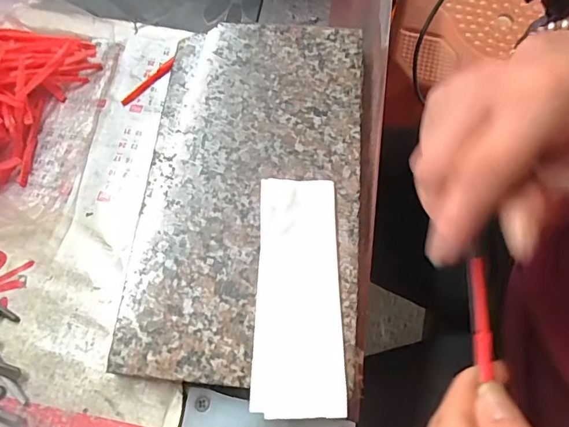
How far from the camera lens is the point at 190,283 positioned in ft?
0.839

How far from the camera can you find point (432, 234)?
19.6 cm

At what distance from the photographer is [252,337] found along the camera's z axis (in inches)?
9.62

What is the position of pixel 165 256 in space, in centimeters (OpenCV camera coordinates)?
(-7.0, 2.5, 26.2)

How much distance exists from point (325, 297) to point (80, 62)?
0.832 feet

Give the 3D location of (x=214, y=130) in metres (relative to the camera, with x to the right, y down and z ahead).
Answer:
(-0.045, -0.054, 0.292)

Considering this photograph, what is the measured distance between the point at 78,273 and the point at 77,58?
0.538 feet

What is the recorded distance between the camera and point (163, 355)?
9.50 inches

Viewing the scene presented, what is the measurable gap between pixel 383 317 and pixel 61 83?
76.0 centimetres

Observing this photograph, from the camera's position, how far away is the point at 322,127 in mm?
291

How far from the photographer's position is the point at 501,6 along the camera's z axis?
0.616 metres

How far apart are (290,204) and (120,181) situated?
0.124m

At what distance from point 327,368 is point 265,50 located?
214 millimetres

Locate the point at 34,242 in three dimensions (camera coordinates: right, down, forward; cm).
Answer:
(-16.3, 1.9, 29.1)

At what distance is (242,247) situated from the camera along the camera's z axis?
0.863 feet

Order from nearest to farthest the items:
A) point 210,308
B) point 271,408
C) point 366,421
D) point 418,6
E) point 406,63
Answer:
1. point 271,408
2. point 210,308
3. point 406,63
4. point 418,6
5. point 366,421

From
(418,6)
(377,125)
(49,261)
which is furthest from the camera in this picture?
(418,6)

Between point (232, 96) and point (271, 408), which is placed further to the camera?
point (232, 96)

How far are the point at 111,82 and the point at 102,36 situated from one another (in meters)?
0.041

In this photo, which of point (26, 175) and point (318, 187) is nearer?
point (318, 187)

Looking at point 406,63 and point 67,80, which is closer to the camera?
point 67,80

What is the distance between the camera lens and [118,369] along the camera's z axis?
0.240 meters

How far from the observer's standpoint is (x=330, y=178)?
279 millimetres
